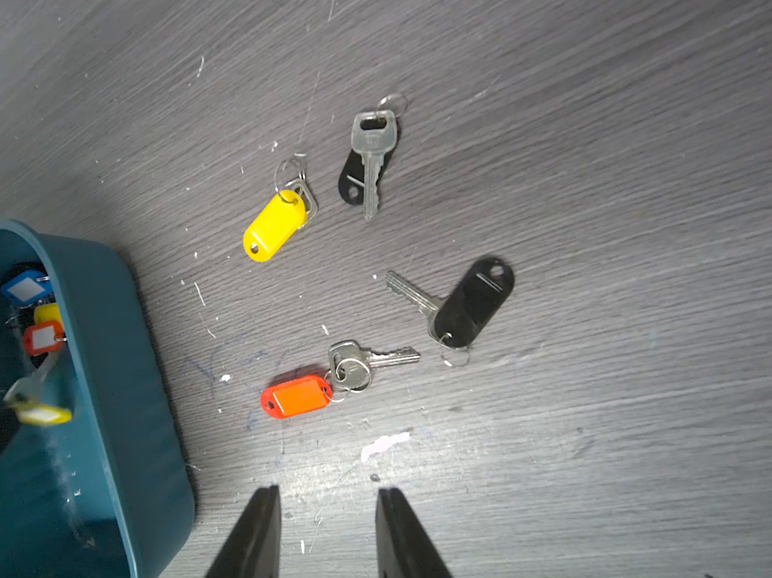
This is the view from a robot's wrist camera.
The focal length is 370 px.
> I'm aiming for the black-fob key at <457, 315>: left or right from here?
Right.
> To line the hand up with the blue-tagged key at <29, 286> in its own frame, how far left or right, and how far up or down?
Left by 24.2 centimeters / down by 3.2 centimeters.
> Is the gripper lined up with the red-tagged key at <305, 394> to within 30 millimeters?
No.
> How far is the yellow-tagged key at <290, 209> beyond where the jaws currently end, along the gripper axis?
15.2 centimeters.
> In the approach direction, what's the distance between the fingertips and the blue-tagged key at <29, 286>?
19.1 centimeters.
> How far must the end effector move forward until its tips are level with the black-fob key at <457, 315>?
10.6 centimeters.
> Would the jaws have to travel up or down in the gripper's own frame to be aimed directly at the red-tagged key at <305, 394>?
Down.
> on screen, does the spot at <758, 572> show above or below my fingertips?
Below.
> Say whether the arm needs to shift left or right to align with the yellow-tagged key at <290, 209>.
Left.
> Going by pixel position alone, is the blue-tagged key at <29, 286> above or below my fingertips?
Above.
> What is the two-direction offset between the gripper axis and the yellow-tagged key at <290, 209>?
Left by 3.1 centimeters / up by 3.4 centimeters.
